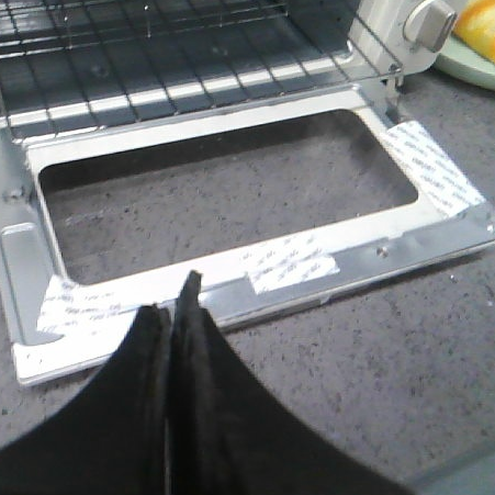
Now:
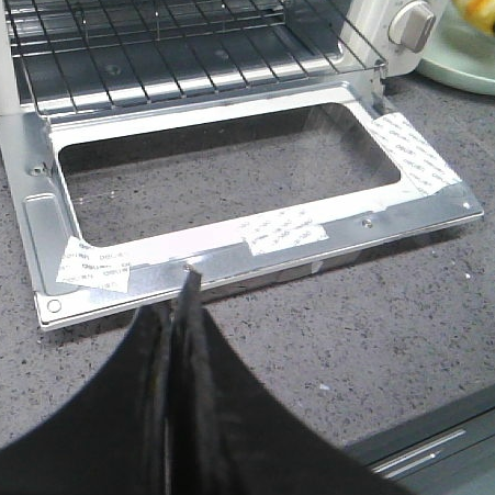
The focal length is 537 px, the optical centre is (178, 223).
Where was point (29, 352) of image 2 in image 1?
[9, 401]
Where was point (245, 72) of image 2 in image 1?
[241, 77]
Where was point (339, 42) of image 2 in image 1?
[348, 40]
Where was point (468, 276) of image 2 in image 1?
[490, 303]
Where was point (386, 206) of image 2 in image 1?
[403, 232]
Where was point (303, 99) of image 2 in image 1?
[309, 105]
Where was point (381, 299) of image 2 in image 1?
[396, 332]
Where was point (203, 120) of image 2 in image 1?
[199, 132]
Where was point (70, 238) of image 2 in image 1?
[52, 278]
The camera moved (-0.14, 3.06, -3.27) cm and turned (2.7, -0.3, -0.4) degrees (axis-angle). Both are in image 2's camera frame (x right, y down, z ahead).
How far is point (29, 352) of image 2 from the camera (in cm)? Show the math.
In image 1: (9, 401)
Lens distortion: small
Corrected for the turn = (9, 401) rotated by (-2.7, 0.3, 0.4) degrees = (8, 428)
Disparity in y = 428 − 352 = 76 px
Pixels from centre = 428 − 223 = 205 px
Depth = (focal length × move down − pixels from centre × move ahead) ÷ disparity = (537 × 3.06 − 205 × (-3.27)) ÷ 76 = (1643.22 − (-670.35)) ÷ 76 = 2313.57 ÷ 76 = 30.4 cm
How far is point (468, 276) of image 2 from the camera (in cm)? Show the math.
In image 1: (490, 303)
Lens distortion: small
Corrected for the turn = (490, 303) rotated by (-2.7, 0.3, 0.4) degrees = (496, 332)
Disparity in y = 332 − 276 = 56 px
Pixels from centre = 332 − 223 = 109 px
Depth = (focal length × move down − pixels from centre × move ahead) ÷ disparity = (537 × 3.06 − 109 × (-3.27)) ÷ 56 = (1643.22 − (-356.43)) ÷ 56 = 1999.65 ÷ 56 = 35.7 cm
